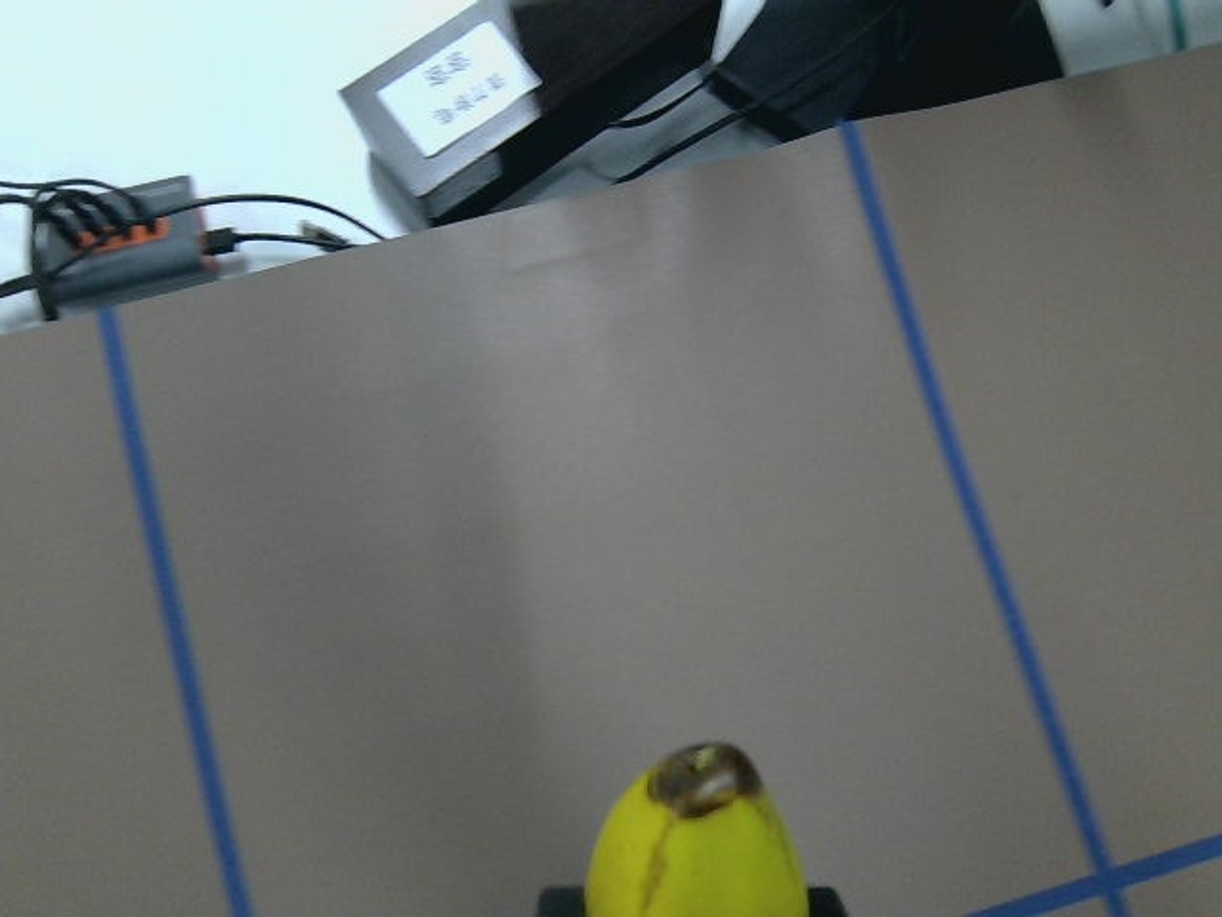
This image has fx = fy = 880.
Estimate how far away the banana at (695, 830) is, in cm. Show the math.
Actual size ≈ 2.9 cm
Endpoints: (602, 830), (785, 830)
Size in pixels = 785 − 602 = 183 px
Depth = focal length × actual size / size in pixels = 880 × 2.9 / 183 = 13.9 cm
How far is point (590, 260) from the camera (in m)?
0.43
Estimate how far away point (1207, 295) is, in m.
0.41
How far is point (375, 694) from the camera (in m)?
0.41
